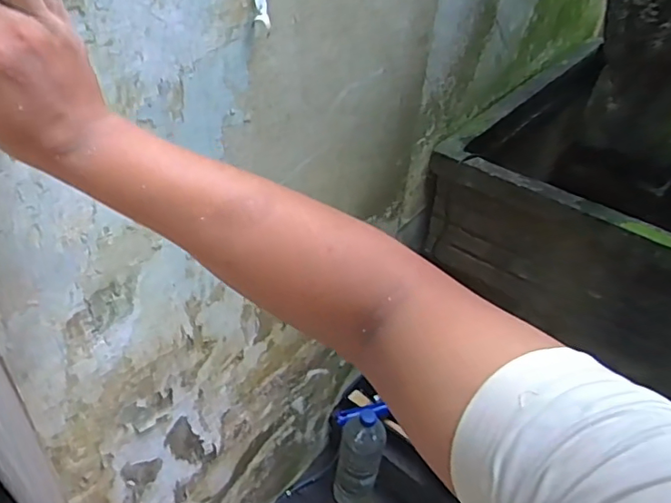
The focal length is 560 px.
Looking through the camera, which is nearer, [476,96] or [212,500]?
[212,500]

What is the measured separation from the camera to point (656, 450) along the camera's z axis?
0.249m

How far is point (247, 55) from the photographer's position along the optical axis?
57.4 centimetres

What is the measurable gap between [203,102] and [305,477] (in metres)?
1.012

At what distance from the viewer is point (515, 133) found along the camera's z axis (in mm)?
1279

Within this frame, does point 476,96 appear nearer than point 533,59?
Yes

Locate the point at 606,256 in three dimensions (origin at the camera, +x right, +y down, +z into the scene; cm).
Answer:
(46.5, 0.8, 98.7)

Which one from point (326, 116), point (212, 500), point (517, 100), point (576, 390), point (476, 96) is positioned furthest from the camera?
point (517, 100)

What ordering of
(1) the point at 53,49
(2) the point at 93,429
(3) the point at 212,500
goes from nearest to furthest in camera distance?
1. (1) the point at 53,49
2. (2) the point at 93,429
3. (3) the point at 212,500

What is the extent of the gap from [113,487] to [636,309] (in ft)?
2.938

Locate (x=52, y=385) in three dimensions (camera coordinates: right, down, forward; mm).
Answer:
(-292, 137, 558)

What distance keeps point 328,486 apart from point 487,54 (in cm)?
99.5

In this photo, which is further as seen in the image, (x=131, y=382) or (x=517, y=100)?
(x=517, y=100)

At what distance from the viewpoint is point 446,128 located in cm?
107.5

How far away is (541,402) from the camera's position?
0.288 m

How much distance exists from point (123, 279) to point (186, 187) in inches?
10.09

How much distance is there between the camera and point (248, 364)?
0.874 m

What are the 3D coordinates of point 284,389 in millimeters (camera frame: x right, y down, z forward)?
(-97, 254, 1033)

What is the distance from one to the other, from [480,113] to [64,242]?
36.43 inches

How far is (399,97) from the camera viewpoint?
86.9 centimetres

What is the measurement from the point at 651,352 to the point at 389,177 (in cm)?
58.5

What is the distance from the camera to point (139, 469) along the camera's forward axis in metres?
0.764

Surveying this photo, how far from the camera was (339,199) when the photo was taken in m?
0.861
